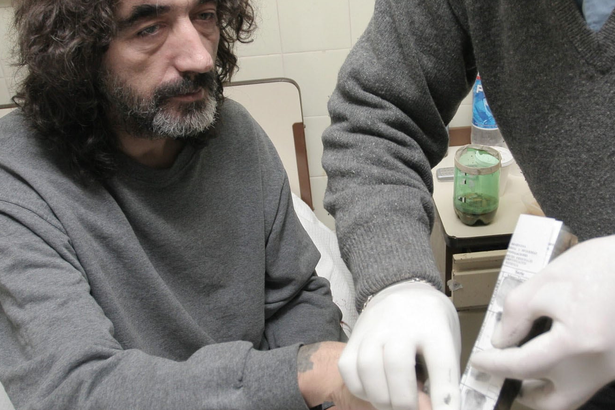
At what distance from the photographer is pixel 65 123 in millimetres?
995

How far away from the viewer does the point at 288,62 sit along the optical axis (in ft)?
5.70

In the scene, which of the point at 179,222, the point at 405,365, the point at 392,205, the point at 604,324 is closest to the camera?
the point at 604,324

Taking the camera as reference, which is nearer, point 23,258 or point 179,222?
point 23,258

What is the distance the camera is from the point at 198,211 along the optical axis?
1103 mm

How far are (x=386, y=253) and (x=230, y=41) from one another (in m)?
0.77

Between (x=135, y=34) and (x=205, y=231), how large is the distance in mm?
374

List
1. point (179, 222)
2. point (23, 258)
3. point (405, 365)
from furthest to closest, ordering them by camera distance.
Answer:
point (179, 222), point (23, 258), point (405, 365)

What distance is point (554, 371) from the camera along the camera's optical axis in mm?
492

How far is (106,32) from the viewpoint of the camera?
0.98 meters

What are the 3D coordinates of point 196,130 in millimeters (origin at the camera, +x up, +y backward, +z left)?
(135, -1044, 198)

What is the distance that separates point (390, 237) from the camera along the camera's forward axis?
0.65 meters

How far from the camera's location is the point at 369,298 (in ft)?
2.14

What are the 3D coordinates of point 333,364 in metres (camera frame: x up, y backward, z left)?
(-0.21, -0.74, -0.03)

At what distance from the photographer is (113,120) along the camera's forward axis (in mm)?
1062

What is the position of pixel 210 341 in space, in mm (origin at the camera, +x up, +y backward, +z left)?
(-254, -1085, 179)

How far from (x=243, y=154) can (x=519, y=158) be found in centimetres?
59

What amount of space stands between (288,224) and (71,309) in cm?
48

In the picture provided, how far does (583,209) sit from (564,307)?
240 millimetres

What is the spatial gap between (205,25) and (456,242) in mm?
691

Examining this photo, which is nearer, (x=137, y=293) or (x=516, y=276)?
(x=516, y=276)

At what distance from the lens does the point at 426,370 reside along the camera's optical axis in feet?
1.92

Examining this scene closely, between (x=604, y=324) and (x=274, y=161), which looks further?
(x=274, y=161)
